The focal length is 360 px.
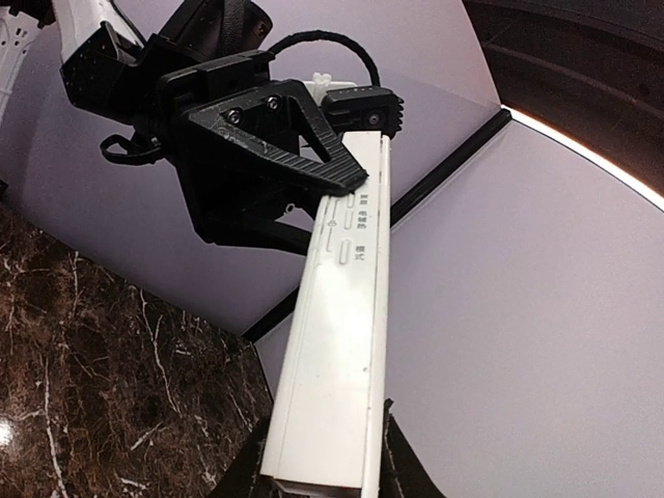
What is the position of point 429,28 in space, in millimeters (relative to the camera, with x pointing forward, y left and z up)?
(625, -224, 465)

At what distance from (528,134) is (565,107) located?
1.945 m

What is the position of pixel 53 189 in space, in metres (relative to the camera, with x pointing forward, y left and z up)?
(0.526, 0.502, 0.113)

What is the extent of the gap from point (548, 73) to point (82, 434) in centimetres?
313.1

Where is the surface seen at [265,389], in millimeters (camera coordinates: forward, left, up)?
(799, 137, -333)

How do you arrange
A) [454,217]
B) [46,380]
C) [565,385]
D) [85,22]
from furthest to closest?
[454,217]
[565,385]
[46,380]
[85,22]

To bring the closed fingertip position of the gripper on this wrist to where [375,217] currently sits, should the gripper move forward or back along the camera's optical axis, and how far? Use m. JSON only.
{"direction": "forward", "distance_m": 0.024}

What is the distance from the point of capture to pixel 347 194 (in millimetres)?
126

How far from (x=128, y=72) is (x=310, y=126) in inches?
6.39

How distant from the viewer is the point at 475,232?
0.743 meters

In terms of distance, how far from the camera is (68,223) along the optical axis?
57.7cm

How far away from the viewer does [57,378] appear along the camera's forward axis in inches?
14.70

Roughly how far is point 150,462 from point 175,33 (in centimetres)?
52.1

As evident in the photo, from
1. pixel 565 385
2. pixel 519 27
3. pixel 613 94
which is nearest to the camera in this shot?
pixel 565 385

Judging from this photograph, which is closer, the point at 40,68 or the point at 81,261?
the point at 40,68

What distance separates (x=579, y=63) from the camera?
188.7 centimetres

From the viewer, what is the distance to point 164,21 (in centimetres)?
45.3

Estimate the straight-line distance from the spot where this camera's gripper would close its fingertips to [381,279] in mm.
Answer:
47

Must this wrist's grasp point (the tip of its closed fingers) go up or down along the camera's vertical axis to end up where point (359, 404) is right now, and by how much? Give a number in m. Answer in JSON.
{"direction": "up", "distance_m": 0.017}

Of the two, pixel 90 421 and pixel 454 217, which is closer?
pixel 90 421

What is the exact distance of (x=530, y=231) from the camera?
2.179 feet

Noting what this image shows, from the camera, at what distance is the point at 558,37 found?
1998 millimetres

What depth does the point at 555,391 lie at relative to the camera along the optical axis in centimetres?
49.0

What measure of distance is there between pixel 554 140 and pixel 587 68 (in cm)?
203.5

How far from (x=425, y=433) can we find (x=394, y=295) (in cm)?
31.6

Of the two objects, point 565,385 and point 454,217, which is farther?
point 454,217

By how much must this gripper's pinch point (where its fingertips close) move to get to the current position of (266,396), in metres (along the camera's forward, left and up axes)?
(0.690, 0.133, -0.294)
